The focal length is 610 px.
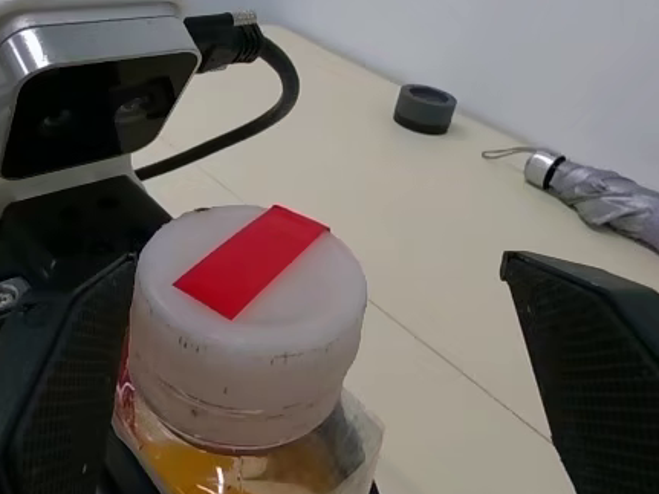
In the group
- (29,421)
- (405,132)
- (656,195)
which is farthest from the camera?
(405,132)

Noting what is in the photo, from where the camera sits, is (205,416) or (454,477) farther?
(454,477)

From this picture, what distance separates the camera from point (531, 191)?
60.4cm

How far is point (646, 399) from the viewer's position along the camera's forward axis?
0.241ft

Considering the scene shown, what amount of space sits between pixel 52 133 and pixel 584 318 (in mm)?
109

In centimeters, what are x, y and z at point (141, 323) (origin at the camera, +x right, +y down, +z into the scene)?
(-3.2, 1.3, 10.1)

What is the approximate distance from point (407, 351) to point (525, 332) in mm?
268

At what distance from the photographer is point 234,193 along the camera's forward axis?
475 mm

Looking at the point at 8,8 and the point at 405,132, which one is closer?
the point at 8,8

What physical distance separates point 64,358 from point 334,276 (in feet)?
0.174

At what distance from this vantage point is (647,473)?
0.239 feet

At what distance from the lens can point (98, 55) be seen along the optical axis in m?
0.113

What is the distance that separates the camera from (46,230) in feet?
0.484

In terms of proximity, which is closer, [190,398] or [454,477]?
[190,398]

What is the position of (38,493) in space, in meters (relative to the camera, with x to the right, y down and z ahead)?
(-0.030, 0.026, 0.061)

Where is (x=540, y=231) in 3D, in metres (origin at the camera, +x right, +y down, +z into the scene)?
(0.178, -0.013, 0.539)

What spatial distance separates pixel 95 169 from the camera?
16.2cm

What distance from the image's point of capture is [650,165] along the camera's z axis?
633 mm

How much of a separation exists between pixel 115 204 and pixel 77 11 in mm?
60

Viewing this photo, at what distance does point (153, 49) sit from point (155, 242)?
0.137 ft

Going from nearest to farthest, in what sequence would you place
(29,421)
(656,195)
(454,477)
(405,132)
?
(29,421) < (454,477) < (656,195) < (405,132)

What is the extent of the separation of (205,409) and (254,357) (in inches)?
0.57

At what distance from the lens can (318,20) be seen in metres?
0.843
